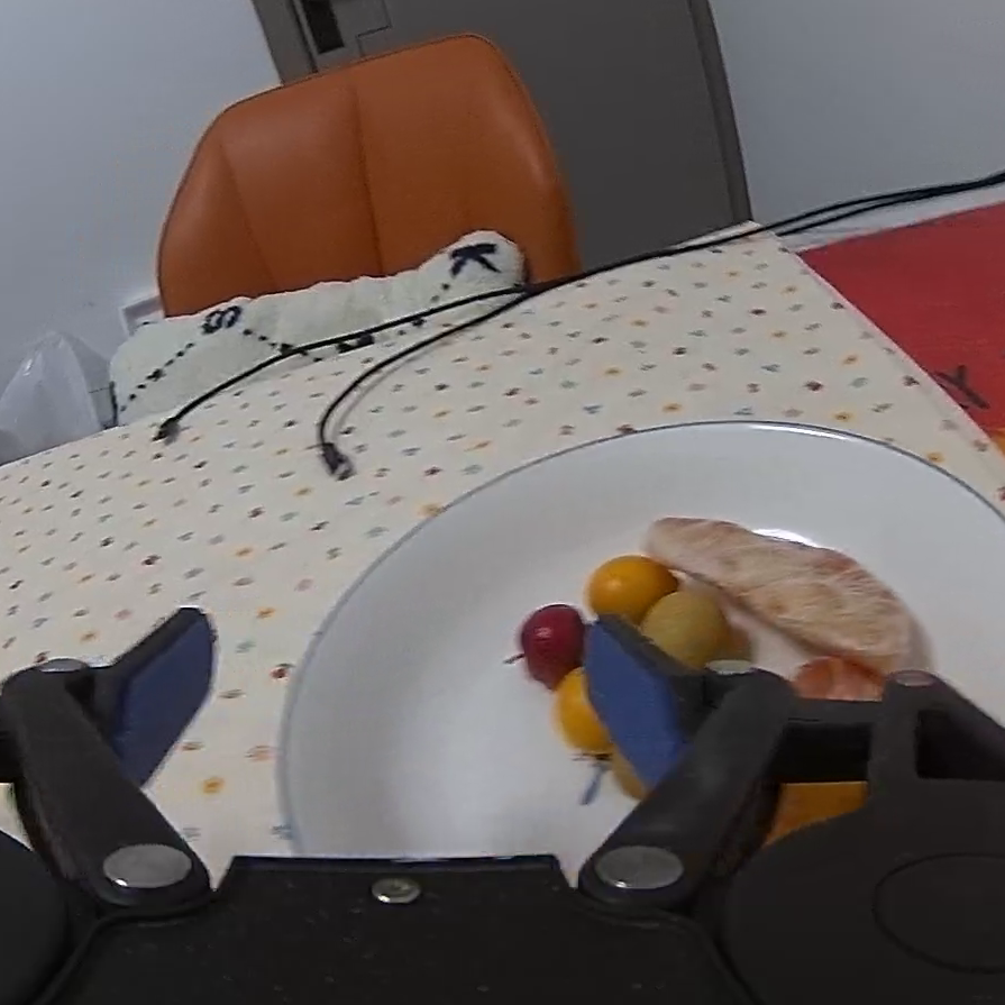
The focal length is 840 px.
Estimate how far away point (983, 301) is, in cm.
35.1
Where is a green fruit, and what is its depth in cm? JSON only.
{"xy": [685, 623], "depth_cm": 21.4}
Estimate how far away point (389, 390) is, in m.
0.469
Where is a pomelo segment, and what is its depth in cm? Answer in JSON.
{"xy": [788, 591], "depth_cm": 20.3}
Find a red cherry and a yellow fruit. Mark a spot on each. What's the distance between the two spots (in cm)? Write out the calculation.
Red cherry: pixel (549, 638), depth ~ 23.2 cm
Yellow fruit: pixel (629, 586), depth ~ 23.8 cm
Gap across the image ~ 2.8 cm
Depth gap = 23.8 - 23.2 = 0.6 cm
Straight-line distance = sqrt(gap across the image**2 + depth gap**2) = sqrt(2.8**2 + 0.6**2) = 2.9 cm
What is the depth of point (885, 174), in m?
1.065
